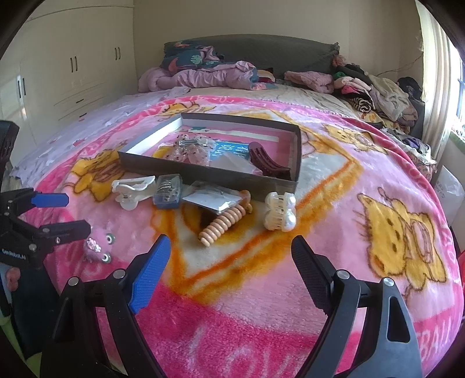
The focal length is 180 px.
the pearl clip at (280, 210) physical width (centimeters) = 3.4
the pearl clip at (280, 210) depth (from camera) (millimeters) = 186
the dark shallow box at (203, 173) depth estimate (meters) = 0.228
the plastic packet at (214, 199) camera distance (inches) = 7.7
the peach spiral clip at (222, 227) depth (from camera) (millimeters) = 188
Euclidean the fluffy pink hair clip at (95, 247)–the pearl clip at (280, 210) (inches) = 8.2
